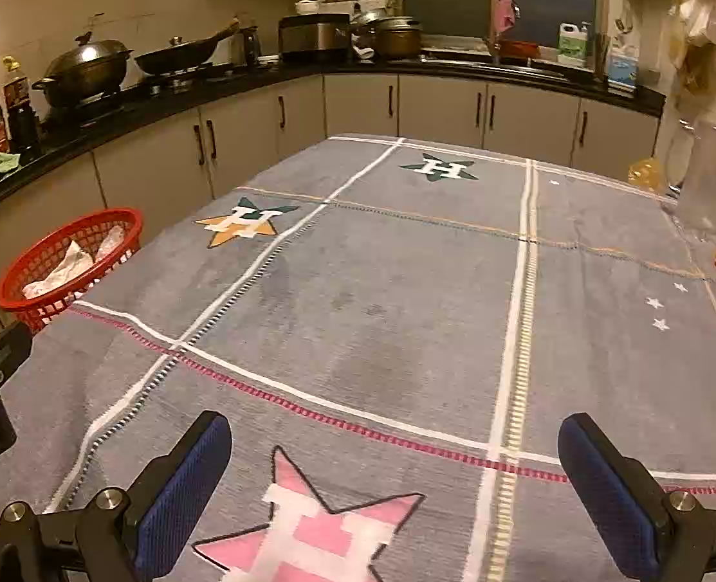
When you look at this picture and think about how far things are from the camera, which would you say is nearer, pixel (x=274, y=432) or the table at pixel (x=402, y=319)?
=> Pixel (x=274, y=432).
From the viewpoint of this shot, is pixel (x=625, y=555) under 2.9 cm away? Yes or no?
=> No.
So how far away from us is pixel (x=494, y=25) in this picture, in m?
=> 1.43 m.
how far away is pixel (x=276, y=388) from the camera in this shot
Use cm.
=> 22 cm.
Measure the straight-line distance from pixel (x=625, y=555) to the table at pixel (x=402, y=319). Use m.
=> 0.21 m.
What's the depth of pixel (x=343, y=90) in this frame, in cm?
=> 158 cm.
